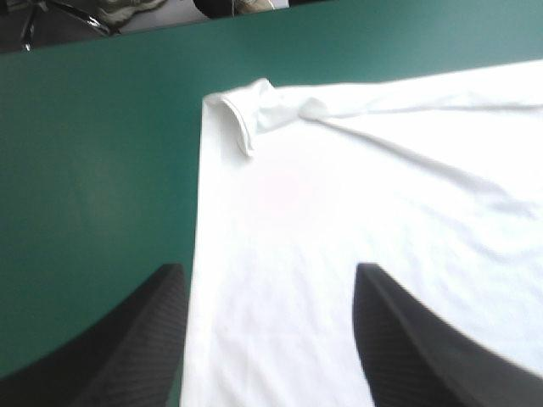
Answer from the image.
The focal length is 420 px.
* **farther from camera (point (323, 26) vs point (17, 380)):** point (323, 26)
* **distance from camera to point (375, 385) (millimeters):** 101
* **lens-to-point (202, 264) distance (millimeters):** 393
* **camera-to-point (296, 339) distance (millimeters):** 361
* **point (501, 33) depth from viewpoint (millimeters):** 480
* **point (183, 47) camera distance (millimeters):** 506
